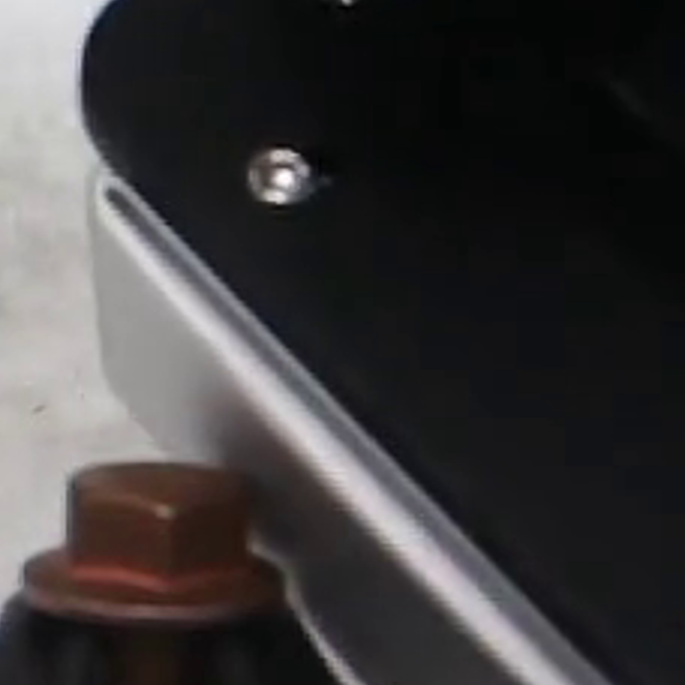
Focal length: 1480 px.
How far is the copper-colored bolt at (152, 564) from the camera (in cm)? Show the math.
Actual span: about 1.3 cm
Opposite edges: (150, 624), (156, 459)
Apparent span = sqrt((156 - 150)^2 + (624 - 459)^2) = 165 px
Distance from the camera = focal length * actual span / apparent span = 1480 * 1.3 / 165 = 11.7 cm
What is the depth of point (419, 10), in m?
0.12
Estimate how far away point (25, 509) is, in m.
0.30
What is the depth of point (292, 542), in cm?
11.0
